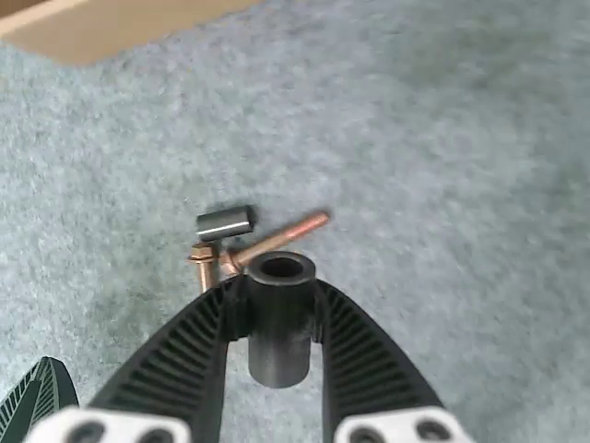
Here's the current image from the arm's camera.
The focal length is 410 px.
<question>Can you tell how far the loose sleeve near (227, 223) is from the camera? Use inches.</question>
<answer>10.3 inches</answer>
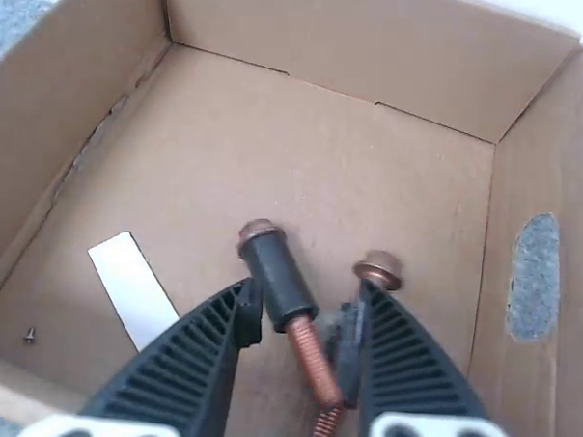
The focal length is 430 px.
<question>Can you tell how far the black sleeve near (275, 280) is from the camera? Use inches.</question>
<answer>6.2 inches</answer>
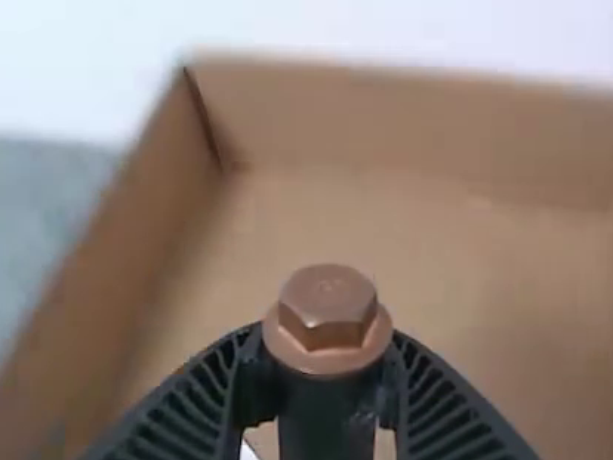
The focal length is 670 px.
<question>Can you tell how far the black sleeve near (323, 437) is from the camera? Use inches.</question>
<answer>4.7 inches</answer>
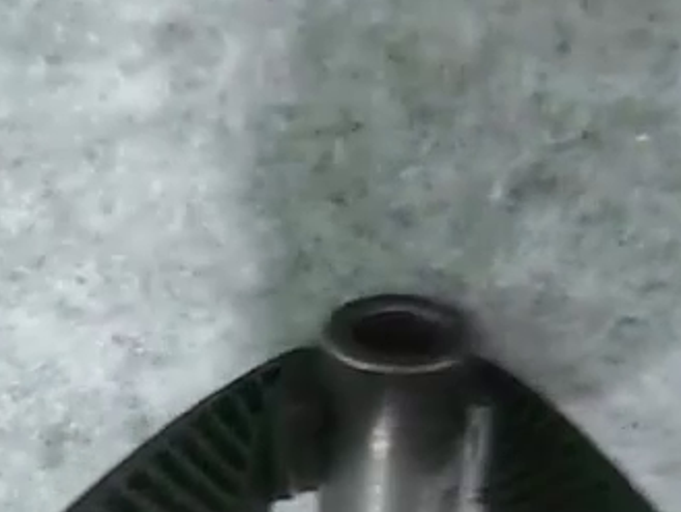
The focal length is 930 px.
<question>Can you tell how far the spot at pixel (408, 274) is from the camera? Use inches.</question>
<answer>4.5 inches</answer>
